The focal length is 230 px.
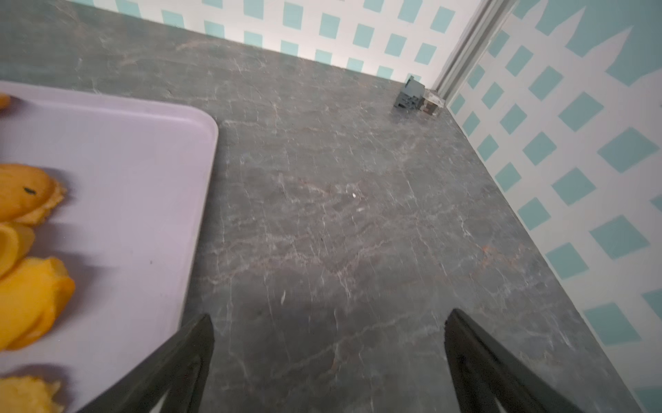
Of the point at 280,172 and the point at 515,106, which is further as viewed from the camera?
the point at 515,106

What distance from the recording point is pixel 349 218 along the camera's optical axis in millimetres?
207

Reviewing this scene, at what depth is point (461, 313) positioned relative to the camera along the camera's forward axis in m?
0.09

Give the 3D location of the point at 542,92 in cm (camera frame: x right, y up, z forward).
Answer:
(27.8, 12.9, 29.7)

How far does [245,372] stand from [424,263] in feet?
0.50

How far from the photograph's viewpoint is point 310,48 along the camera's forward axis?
0.41 meters

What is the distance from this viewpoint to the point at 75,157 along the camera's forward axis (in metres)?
0.17

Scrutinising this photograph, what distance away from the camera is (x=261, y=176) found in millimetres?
211

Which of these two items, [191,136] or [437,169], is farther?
[437,169]

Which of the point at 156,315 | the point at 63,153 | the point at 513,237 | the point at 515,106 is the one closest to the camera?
the point at 156,315

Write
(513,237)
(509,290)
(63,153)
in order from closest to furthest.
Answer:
1. (63,153)
2. (509,290)
3. (513,237)

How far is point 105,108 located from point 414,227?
0.30 meters

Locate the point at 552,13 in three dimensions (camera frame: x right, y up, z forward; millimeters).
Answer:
(296, 226, 301)

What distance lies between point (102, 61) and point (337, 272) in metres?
0.33

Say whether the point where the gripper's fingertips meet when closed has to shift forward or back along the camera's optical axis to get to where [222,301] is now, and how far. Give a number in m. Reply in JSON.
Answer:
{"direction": "forward", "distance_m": 0.049}

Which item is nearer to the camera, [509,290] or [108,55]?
[509,290]

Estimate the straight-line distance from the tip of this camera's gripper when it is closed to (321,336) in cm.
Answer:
5.9

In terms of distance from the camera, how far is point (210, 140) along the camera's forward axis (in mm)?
212

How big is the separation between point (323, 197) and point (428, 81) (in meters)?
0.40

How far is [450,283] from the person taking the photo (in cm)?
19.3

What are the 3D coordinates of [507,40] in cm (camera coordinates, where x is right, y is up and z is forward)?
(28.1, 22.9, 35.6)

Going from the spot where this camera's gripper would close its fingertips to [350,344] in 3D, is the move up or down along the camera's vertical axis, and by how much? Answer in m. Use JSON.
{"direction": "down", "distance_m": 0.036}

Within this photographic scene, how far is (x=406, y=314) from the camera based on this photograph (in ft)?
0.55

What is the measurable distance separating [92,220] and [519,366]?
0.738 ft

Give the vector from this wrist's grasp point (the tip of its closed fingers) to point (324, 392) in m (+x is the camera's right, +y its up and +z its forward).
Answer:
(-0.001, -0.050, 0.035)

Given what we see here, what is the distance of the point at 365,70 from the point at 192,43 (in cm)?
29.1

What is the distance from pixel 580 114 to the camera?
255 mm
